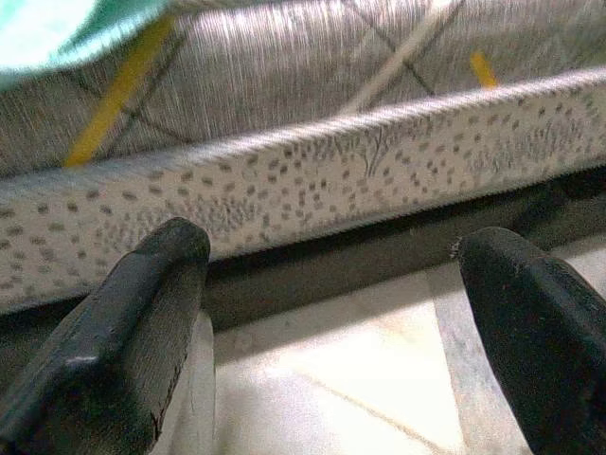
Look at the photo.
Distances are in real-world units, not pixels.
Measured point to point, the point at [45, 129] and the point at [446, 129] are two hundred thirty-five millimetres apart.
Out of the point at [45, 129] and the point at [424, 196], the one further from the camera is the point at [424, 196].
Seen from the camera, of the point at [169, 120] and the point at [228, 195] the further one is the point at [228, 195].
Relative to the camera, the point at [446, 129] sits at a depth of two hundred sixty-two millimetres.
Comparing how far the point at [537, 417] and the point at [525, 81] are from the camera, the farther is the point at [525, 81].
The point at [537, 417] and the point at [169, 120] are one hundred eighty-six millimetres apart.
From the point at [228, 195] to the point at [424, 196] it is one hundred eighty-eight millimetres.
